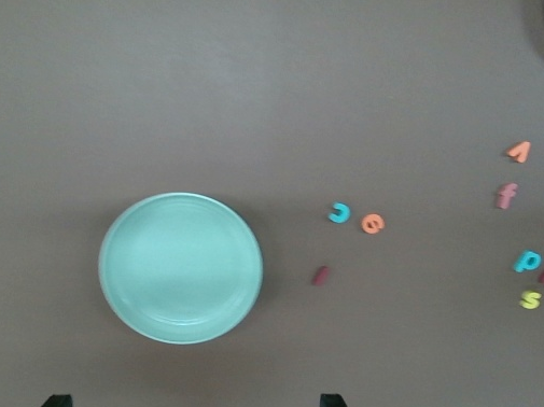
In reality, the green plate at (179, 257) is 20 centimetres wide.
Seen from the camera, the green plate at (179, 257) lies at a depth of 53 centimetres.
